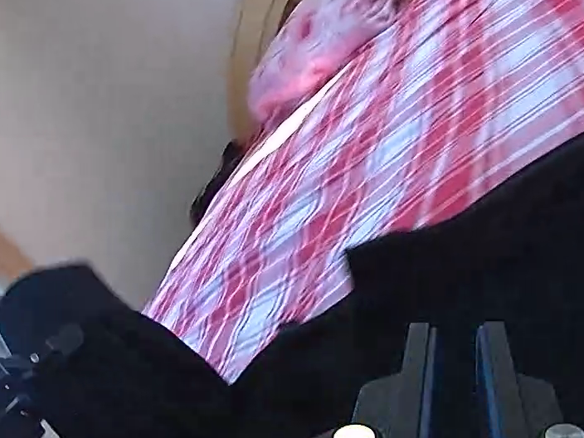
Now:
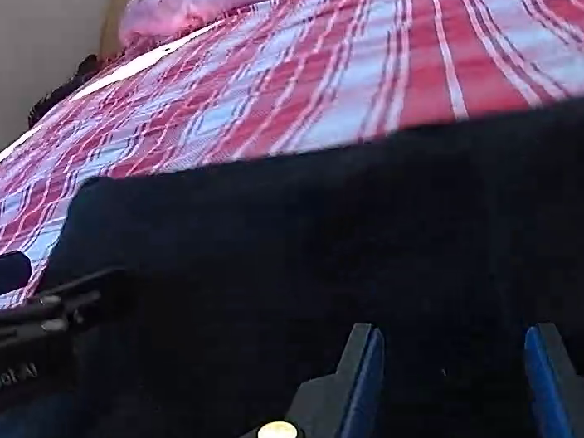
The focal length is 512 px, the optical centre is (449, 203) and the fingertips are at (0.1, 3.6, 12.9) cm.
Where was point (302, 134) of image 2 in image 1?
[501, 122]
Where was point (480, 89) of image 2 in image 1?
out of view
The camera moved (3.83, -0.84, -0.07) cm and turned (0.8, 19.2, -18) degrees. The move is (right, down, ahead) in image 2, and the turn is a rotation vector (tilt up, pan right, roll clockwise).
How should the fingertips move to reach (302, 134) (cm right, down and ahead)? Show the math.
Same point in image 1: (501, 122)
Lens distortion: too large to triangulate
Depth by eye ≈ 33.7 cm
Right of the camera ≈ -10.0 cm
Down from the camera ≈ -4.7 cm
From the fingertips = (right, down, depth) − fingertips = (-10.0, -4.7, 33.7) − (0.1, 3.6, 12.9) = (-10.1, -8.3, 20.8) cm
Between the fingers? no
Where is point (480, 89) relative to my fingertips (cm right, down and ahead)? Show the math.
Same point in image 1: out of view, so can't triangulate
Depth by eye ≈ 32.9 cm
Right of the camera ≈ 2.1 cm
Down from the camera ≈ -7.5 cm
From the fingertips = (right, down, depth) − fingertips = (2.1, -7.5, 32.9) − (0.1, 3.6, 12.9) = (2.0, -11.1, 20.0) cm
Between the fingers? no
